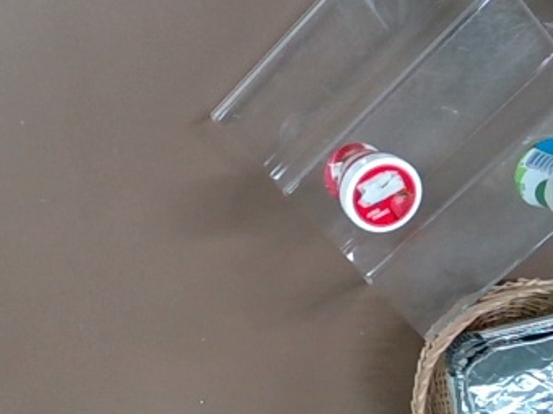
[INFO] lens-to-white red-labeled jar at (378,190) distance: 17.0 in.
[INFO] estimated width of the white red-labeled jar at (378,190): 2.0 in.
